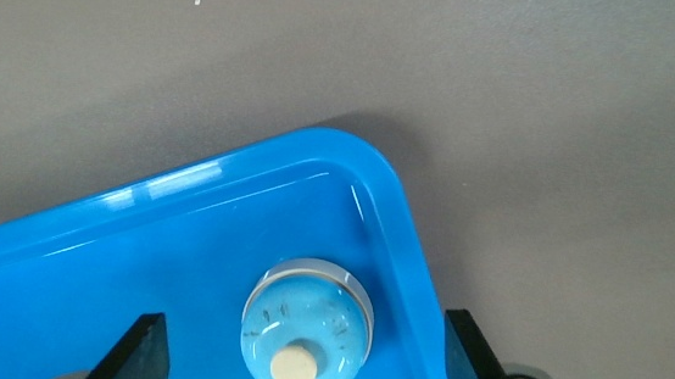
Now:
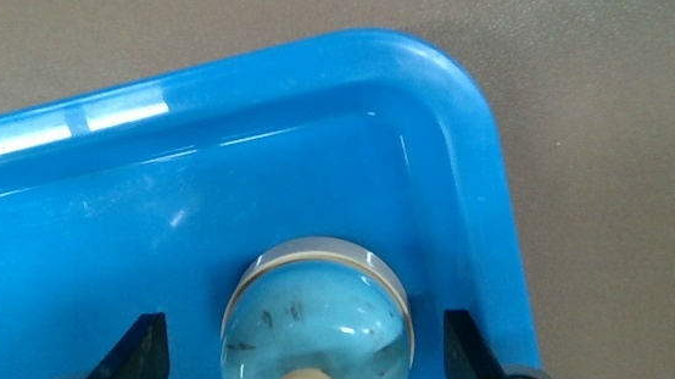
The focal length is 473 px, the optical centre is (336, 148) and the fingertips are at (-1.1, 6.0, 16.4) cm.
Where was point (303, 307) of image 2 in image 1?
[288, 307]
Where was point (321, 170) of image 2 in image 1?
[302, 211]
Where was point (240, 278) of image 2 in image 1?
[253, 288]
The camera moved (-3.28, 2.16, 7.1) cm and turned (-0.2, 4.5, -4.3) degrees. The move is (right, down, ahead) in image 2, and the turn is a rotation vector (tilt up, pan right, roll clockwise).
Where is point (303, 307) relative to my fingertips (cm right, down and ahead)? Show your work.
Match in image 1: (288, 307)
Lens distortion: small
Without the rotation = (288, 307) rotated by (0.2, -4.5, 4.3) degrees = (238, 302)
Disparity in x = 238 - 303 = -65 px
Pixels from centre = 238 - 336 = -98 px
Depth = (focal length * move right - pixels from centre * move ahead) / disparity = (473 * (-3.28) - (-98) * 7.1) / (-65) = (-1551.44 - (-695.8)) / (-65) = -855.64 / (-65) = 13.2 cm
Right of the camera = (x - centre x) * depth / focal length = (303 - 336) * 13.2 / 473 = -0.9 cm
Down from the camera = (y - centre y) * depth / focal length = (307 - 148) * 13.2 / 473 = 4.4 cm
Offset = (right, down, depth) - fingertips = (-0.9, 4.4, 13.2) - (-1.1, 6.0, 16.4) = (0.2, -1.6, -3.2) cm
Between the fingers? no
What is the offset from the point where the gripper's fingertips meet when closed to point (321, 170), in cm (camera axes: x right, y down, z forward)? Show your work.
Match in image 1: (302, 211)
Lens distortion: small
Without the rotation = (302, 211) rotated by (0.2, -4.5, 4.3) degrees = (260, 206)
Disparity in x = 260 - 321 = -61 px
Pixels from centre = 260 - 336 = -76 px
Depth = (focal length * move right - pixels from centre * move ahead) / disparity = (473 * (-3.28) - (-76) * 7.1) / (-61) = (-1551.44 - (-539.6)) / (-61) = -1011.84 / (-61) = 16.6 cm
Right of the camera = (x - centre x) * depth / focal length = (321 - 336) * 16.6 / 473 = -0.5 cm
Down from the camera = (y - centre y) * depth / focal length = (170 - 148) * 16.6 / 473 = 0.8 cm
Offset = (right, down, depth) - fingertips = (-0.5, 0.8, 16.6) - (-1.1, 6.0, 16.4) = (0.6, -5.2, 0.2) cm
Between the fingers? no
